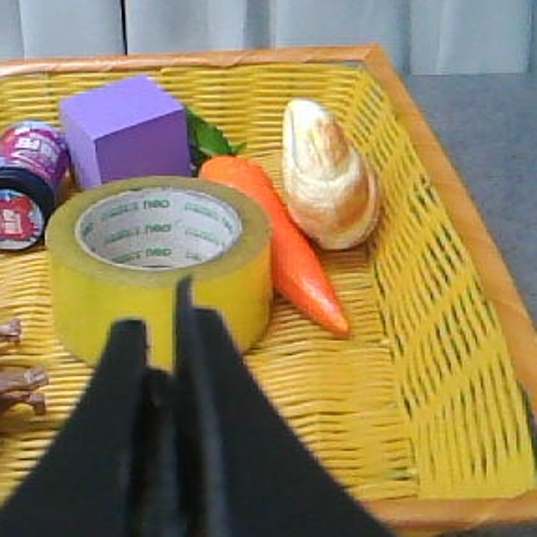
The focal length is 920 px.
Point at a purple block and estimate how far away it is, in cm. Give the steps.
Pixel: (126, 126)
Edges: (67, 138), (186, 122)
Span in pixels = √((186 − 67)² + (138 − 122)²) = 120 px
Real span ≈ 7.1 cm
Depth = focal length × real span / span in pixels = 920 × 7.1 / 120 = 54.4 cm
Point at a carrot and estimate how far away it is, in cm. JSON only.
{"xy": [300, 277], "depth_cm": 45.4}
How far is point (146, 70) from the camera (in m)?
0.617
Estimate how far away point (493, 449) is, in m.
0.324
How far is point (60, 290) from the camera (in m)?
0.430
